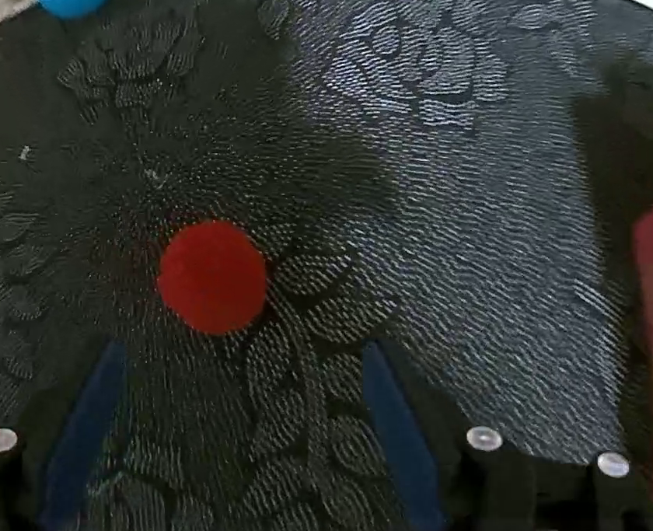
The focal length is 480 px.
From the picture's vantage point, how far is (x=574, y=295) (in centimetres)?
18.7

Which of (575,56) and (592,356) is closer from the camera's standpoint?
(592,356)

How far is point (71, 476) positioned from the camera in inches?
2.89

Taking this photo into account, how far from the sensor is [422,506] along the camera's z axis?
7.6 cm

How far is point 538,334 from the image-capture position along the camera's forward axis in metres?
0.18

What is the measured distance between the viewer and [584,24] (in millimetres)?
228

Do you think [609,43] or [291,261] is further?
[609,43]

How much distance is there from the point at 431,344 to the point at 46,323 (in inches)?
6.95

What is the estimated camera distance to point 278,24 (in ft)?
0.79

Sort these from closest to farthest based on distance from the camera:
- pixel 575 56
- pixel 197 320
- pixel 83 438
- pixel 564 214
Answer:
pixel 83 438, pixel 197 320, pixel 564 214, pixel 575 56

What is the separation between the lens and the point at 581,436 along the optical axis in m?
0.17

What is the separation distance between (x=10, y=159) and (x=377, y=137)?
0.693 ft

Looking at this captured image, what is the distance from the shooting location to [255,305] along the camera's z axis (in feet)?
0.59

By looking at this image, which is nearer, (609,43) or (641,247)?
(641,247)

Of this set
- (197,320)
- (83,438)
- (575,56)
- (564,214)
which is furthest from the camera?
(575,56)

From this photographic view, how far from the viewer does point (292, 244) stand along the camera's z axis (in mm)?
204

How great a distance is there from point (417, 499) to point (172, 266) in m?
0.12

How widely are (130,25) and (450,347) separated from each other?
0.26 meters

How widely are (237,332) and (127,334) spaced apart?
0.167ft

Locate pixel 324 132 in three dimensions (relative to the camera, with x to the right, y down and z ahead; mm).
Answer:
(0, -62, 219)

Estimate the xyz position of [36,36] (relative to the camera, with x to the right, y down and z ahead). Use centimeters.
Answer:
(-20.1, -16.2, 26.4)

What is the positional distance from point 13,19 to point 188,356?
1.000 feet

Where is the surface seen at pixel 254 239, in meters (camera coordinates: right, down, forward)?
(-0.031, -0.011, 0.206)
